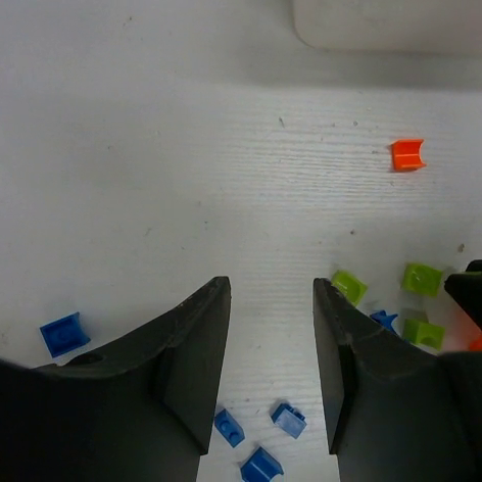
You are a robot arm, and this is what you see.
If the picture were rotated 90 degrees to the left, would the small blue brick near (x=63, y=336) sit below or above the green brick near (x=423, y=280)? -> Below.
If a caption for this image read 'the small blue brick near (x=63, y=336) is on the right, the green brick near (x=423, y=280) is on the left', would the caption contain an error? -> Yes.
